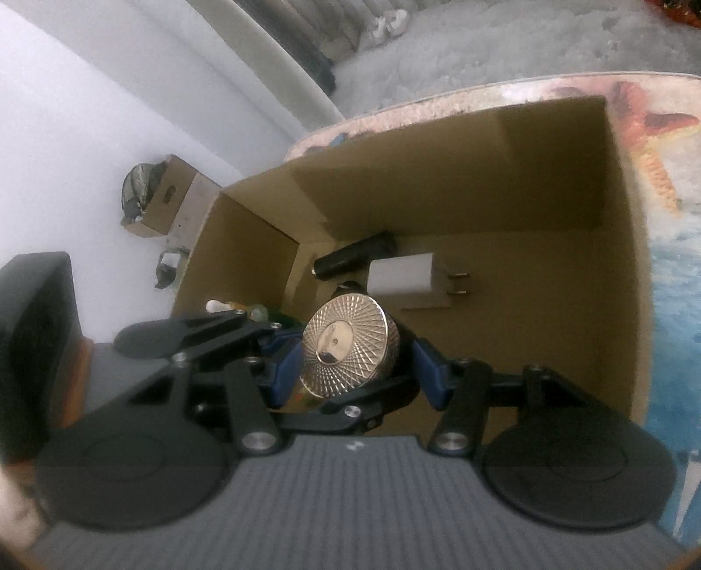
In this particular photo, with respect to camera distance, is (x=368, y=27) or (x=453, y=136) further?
(x=368, y=27)

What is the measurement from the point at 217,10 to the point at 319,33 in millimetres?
1320

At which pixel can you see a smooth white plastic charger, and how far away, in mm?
(405, 283), 213 mm

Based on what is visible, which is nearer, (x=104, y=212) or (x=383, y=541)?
(x=383, y=541)

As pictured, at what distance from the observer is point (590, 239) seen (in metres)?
0.18

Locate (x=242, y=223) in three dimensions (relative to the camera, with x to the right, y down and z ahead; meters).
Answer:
(-0.114, -0.053, 0.312)

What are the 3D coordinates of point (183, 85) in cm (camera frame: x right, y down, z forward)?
(-61.8, -68.1, 91.0)

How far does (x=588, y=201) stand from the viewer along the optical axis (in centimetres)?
15.7

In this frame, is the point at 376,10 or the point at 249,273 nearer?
the point at 249,273

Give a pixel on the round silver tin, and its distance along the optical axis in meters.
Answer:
(350,346), 0.126 meters

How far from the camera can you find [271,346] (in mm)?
201

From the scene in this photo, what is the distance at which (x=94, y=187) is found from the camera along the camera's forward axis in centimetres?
119.8

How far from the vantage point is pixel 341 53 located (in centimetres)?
173.9

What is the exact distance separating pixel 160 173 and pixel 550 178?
4.585 feet

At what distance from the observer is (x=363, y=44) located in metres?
1.65

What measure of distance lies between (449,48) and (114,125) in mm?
1491

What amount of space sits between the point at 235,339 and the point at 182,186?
1285 millimetres

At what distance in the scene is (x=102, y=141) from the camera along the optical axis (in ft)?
3.69

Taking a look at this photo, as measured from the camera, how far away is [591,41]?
76.3 cm
